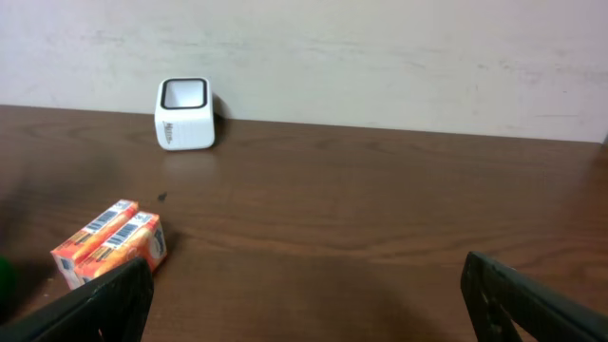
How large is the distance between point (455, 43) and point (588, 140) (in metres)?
0.350

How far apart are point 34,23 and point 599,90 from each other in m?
1.029

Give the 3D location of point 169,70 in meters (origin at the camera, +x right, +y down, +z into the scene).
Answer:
(-0.248, -0.186, 0.577)

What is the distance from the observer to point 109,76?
23.21 inches

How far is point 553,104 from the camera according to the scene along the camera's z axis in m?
0.574

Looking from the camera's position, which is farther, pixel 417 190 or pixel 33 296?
pixel 417 190

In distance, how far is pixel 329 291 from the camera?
0.282m

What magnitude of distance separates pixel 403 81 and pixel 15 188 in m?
0.611

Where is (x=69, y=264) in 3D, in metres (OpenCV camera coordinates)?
(-0.182, 0.074, 0.239)

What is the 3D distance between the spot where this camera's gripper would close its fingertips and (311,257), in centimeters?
22.9

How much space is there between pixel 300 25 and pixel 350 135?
8.35 inches

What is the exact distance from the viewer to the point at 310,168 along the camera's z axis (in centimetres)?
47.0

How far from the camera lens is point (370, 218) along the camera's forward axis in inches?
14.78

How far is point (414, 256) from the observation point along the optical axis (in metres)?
0.324

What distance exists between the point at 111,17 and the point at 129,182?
0.324 meters

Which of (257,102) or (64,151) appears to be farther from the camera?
(257,102)

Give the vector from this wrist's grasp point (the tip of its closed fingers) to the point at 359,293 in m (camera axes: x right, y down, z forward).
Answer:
(0.054, 0.078, 0.187)

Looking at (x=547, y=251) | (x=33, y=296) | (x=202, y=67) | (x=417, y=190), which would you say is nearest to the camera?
(x=33, y=296)

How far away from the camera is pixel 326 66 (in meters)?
0.558

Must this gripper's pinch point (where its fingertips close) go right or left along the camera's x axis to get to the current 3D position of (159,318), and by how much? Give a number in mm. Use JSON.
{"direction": "left", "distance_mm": 117}

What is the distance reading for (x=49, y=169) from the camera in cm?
43.6

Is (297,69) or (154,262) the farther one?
(297,69)

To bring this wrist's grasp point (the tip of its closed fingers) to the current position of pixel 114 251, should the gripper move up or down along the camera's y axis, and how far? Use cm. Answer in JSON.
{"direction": "down", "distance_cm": 3.1}

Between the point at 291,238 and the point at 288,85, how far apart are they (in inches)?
13.28

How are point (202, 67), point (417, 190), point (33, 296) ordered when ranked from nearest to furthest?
point (33, 296) < point (417, 190) < point (202, 67)

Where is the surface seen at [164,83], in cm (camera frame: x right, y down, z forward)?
(-22.7, -14.5, 51.2)

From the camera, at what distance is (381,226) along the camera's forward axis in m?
0.362
